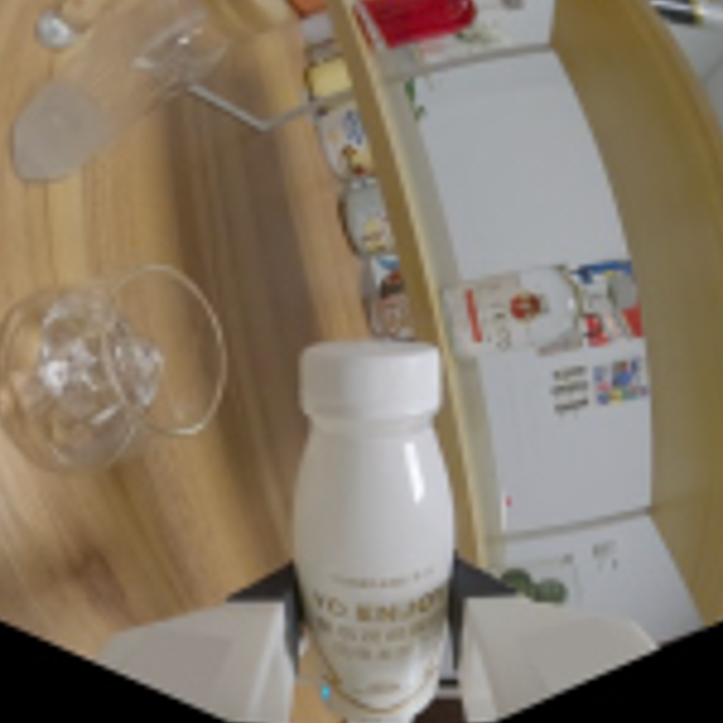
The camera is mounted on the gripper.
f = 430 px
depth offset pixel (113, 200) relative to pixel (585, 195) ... -148 cm.
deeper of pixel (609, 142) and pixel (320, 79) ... Pixel (320, 79).
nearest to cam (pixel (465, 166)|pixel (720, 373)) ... Pixel (720, 373).
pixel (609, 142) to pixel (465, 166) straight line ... 177 cm.
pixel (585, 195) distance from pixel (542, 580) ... 198 cm.
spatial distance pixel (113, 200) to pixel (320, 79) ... 50 cm.
